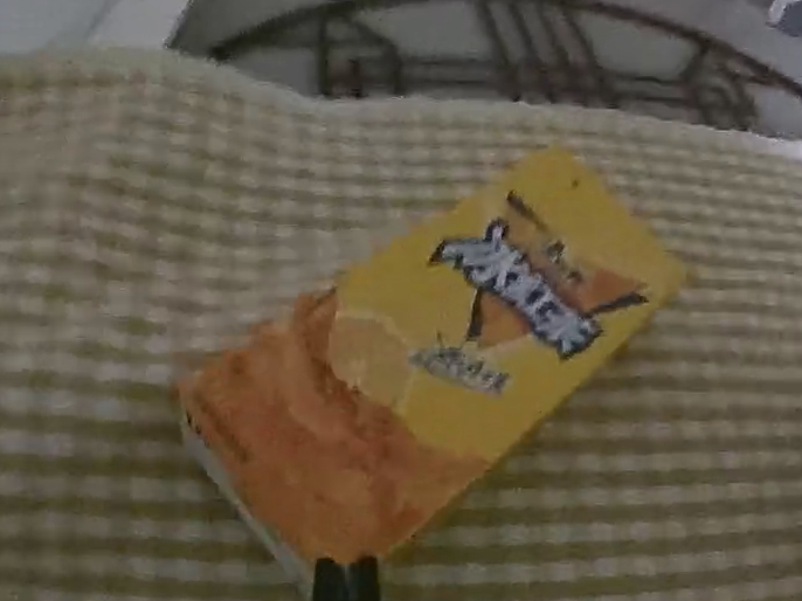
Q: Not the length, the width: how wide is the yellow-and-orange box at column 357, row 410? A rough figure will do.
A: ~6cm
